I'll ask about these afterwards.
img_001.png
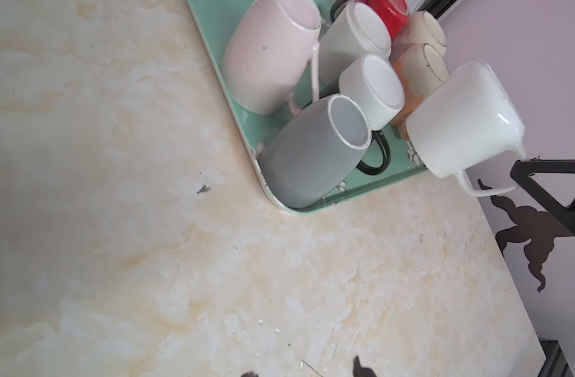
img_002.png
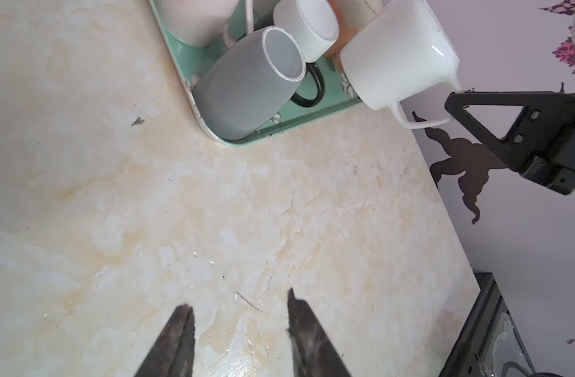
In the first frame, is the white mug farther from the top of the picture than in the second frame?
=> yes
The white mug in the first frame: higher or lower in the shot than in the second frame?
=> lower
